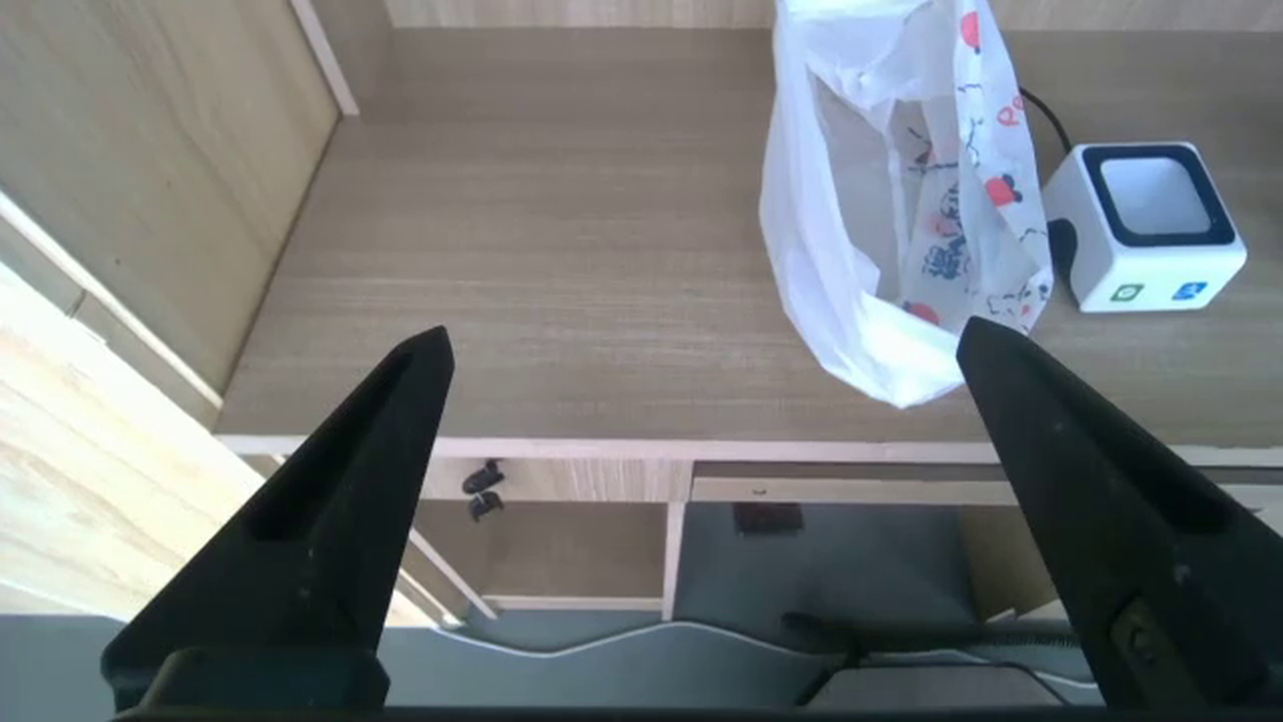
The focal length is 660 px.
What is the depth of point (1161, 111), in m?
0.606
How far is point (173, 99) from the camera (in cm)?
39.2
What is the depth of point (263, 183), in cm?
48.2
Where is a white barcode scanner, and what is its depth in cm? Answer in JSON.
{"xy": [1147, 243], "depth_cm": 44.1}
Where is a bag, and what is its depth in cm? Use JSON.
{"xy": [903, 201], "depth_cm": 53.1}
